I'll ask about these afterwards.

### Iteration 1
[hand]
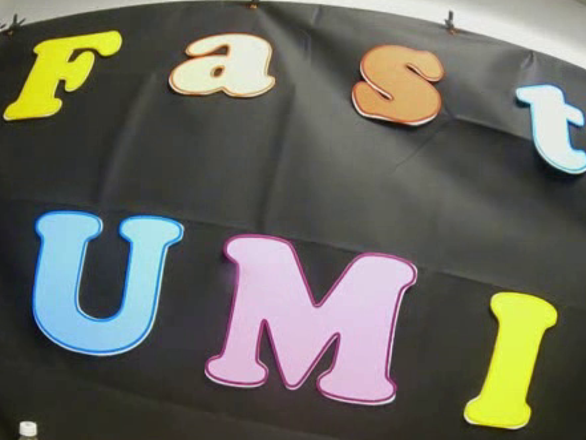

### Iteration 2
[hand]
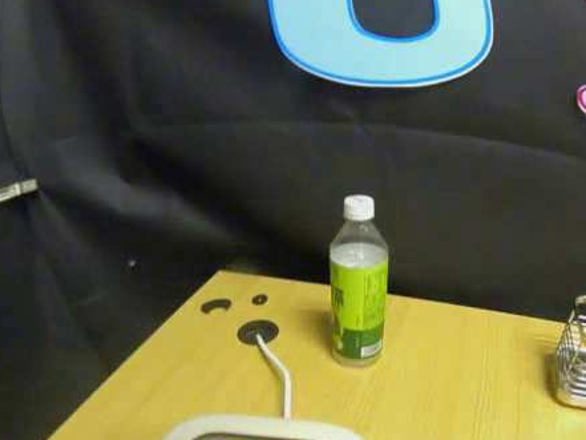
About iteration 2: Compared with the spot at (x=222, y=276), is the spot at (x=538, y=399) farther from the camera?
no
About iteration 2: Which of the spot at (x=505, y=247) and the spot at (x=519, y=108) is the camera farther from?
the spot at (x=505, y=247)
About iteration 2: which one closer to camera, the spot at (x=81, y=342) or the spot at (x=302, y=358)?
the spot at (x=302, y=358)
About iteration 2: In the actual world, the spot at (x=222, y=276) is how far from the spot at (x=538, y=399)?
21.4 inches
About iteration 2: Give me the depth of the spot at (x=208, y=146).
26.0 inches
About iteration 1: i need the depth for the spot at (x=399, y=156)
33.2 inches
